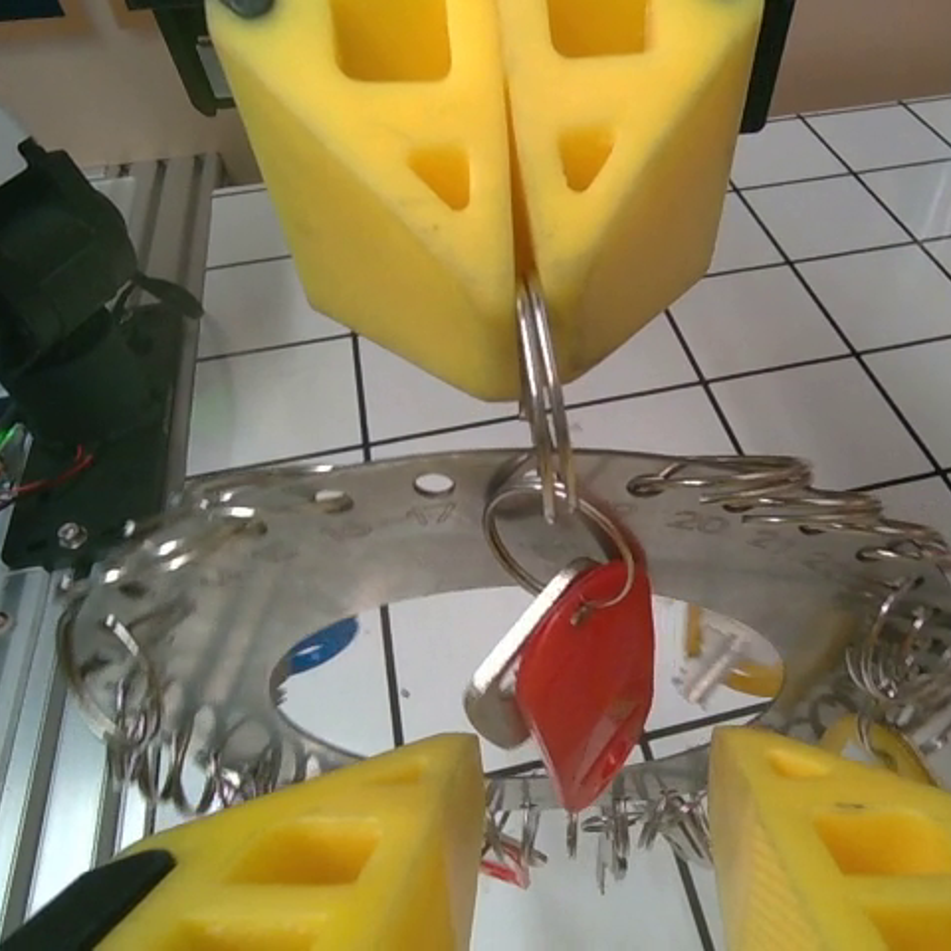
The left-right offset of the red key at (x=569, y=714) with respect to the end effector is 0.3 centimetres to the left.
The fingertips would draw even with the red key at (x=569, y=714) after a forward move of 0.9 centimetres.
